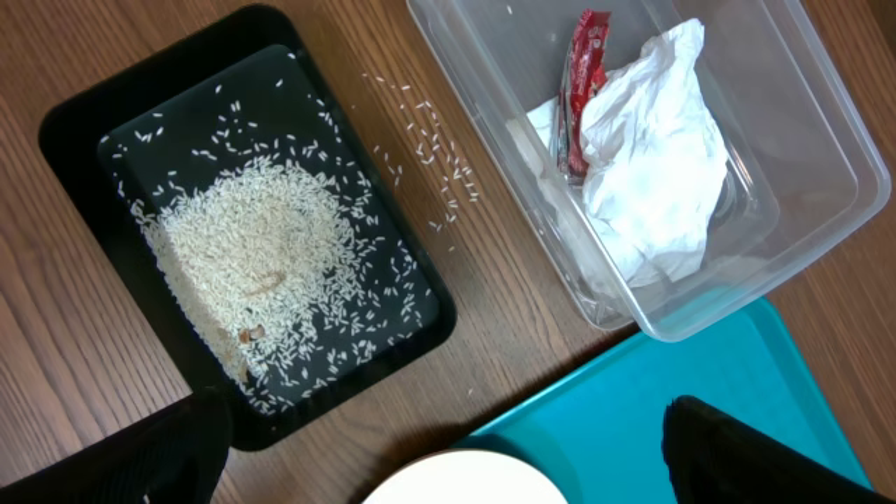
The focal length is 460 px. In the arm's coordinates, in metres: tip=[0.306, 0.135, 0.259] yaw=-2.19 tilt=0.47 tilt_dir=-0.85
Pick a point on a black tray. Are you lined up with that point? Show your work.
Black tray: at (109, 111)
Where the gripper would land: (411, 298)
Error right in the image ≈ -0.220 m
Error up in the image ≈ 0.137 m
Image right, in the arm's axes = (cos(yaw), sin(yaw)) = (cos(-2.19), sin(-2.19)) = (-0.580, -0.814)
Image up, in the arm's axes = (-sin(yaw), cos(yaw)) = (0.814, -0.580)
Move = error right · image right + error up · image up = -0.220 · (-0.580, -0.814) + 0.137 · (0.814, -0.580) = (0.239, 0.100) m
Goal = tip + move = (0.306, 0.135) + (0.239, 0.100) = (0.545, 0.235) m
Length of the move = √(0.239² + 0.100²) = 0.259 m
Lined up (within 0.02 m)? 0.259 ≥ 0.02, so no
